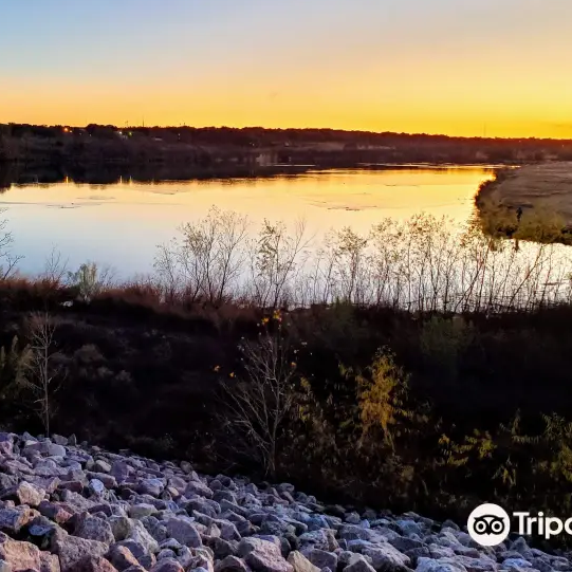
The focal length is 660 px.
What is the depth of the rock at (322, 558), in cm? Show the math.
Edge pixels: (301, 553), (337, 560)
True size ≈ 26.6 cm
Size in the image = sqrt((337 - 301)^2 + (560 - 553)^2) = 37 px
Distance = focal length * true size / size in the image = 660 * 26.6 / 37 = 474.5 cm
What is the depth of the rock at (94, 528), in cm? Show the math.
Edge pixels: (75, 529), (114, 539)
True size ≈ 25.6 cm
Size in the image = sqrt((114 - 75)^2 + (539 - 529)^2) = 40 px
Distance = focal length * true size / size in the image = 660 * 25.6 / 40 = 422.4 cm
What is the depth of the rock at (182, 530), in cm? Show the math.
Edge pixels: (166, 522), (202, 540)
True size ≈ 27.7 cm
Size in the image = sqrt((202 - 166)^2 + (540 - 522)^2) = 40 px
Distance = focal length * true size / size in the image = 660 * 27.7 / 40 = 457.1 cm
